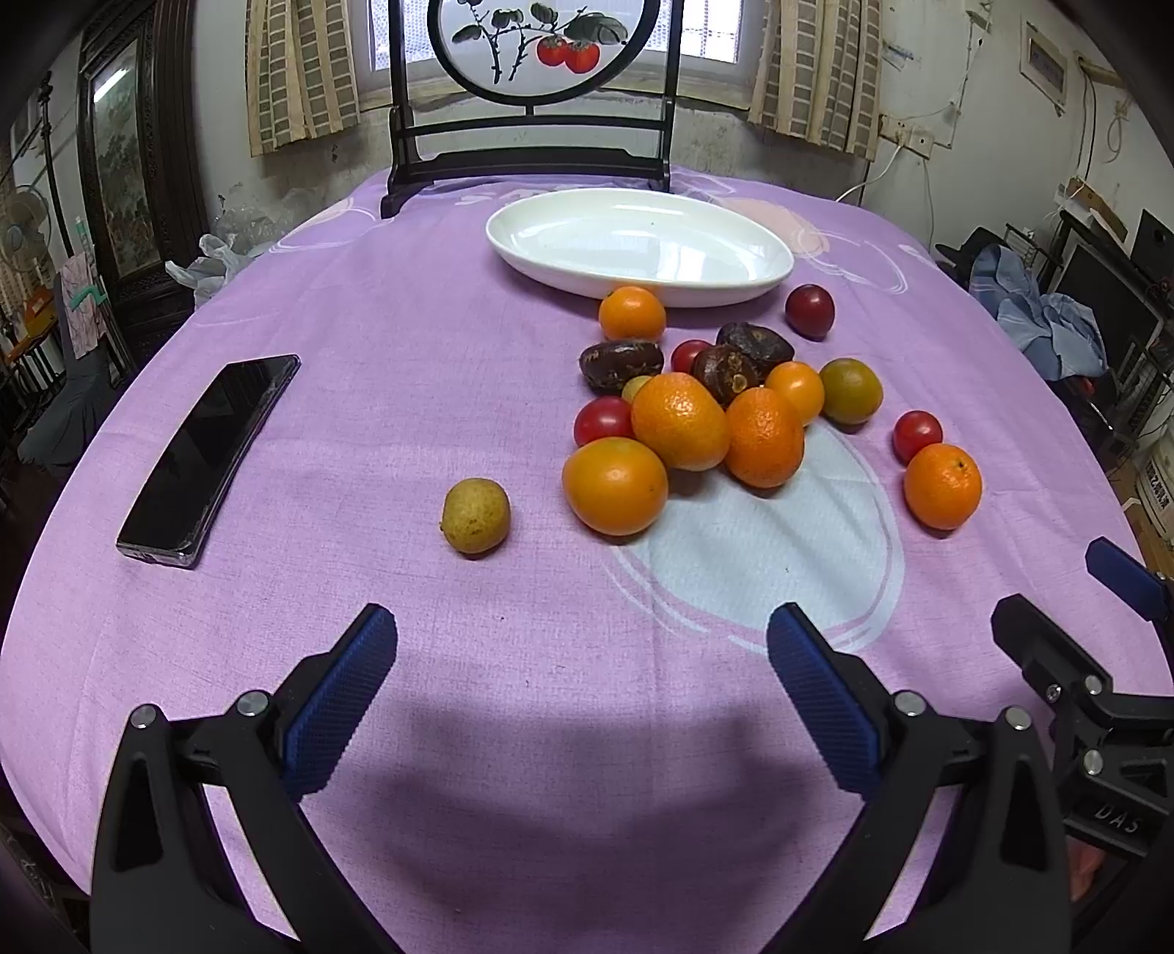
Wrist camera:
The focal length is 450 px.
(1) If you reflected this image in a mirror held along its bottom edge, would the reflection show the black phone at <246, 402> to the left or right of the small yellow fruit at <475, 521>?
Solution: Left.
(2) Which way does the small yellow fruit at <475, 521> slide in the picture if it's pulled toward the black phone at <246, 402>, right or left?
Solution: Left.
